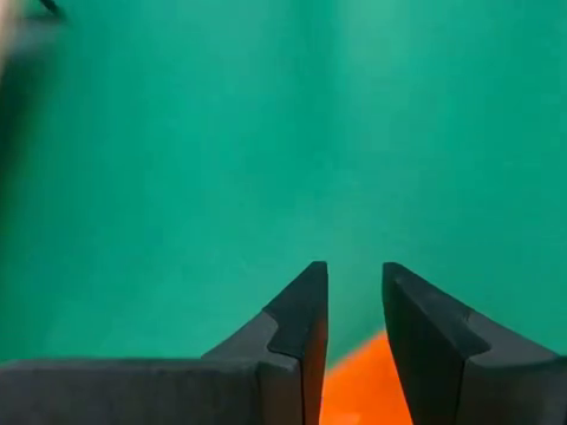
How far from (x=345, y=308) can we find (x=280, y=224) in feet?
0.22

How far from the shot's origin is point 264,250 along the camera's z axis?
0.24 m

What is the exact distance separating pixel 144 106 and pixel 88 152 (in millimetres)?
55

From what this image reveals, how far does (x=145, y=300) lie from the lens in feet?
0.82

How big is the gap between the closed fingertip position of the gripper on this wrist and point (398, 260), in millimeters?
124

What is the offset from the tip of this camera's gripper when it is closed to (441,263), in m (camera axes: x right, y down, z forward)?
(0.072, 0.010, 0.107)

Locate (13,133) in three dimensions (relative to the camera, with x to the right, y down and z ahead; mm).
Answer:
(-216, -63, 326)

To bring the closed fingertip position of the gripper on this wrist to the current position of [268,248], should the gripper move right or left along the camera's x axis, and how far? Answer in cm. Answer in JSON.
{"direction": "left", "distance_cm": 2.9}

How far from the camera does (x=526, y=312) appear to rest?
0.20 meters

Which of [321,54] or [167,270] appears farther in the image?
[321,54]

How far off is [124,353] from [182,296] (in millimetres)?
48

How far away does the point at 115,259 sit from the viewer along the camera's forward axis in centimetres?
26.5

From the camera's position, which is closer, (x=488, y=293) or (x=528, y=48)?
(x=488, y=293)

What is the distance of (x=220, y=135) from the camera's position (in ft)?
0.92

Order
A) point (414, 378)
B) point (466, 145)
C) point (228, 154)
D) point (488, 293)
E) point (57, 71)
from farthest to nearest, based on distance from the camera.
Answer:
point (57, 71) > point (228, 154) > point (466, 145) > point (488, 293) > point (414, 378)

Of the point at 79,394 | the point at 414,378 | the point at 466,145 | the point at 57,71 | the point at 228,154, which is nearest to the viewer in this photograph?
the point at 79,394

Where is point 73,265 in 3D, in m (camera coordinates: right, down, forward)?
(-0.141, 0.036, 0.271)

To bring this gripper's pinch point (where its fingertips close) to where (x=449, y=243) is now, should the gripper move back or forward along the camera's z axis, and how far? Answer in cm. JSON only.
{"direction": "forward", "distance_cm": 11.0}

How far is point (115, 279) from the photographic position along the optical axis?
0.26m

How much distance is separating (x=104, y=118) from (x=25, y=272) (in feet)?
0.41

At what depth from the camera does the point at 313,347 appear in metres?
0.08

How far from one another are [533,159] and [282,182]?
0.519 feet

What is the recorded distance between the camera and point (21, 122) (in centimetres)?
32.9

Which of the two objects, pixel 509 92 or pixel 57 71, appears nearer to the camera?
pixel 509 92

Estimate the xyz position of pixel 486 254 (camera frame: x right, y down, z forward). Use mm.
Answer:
(117, 24, 211)

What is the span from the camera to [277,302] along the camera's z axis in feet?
0.26
